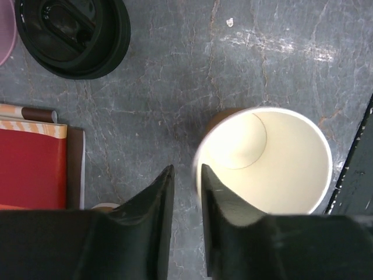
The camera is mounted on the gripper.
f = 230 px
[request] What distance along the pointing axis separates the jaws from the black dome lid at column 73, row 35? I need it in centimetres.
[reply] 9.8 centimeters
[request] how much do we shift the wrist sideways to center the fingers on the single lidless brown paper cup at column 262, row 163
I need it in centimetres.
[reply] right: 6.9 centimeters
[request] How far to go forward till I'm level with the single lidless brown paper cup at column 262, row 163? I need it in centimetres.
[reply] 3.7 centimeters
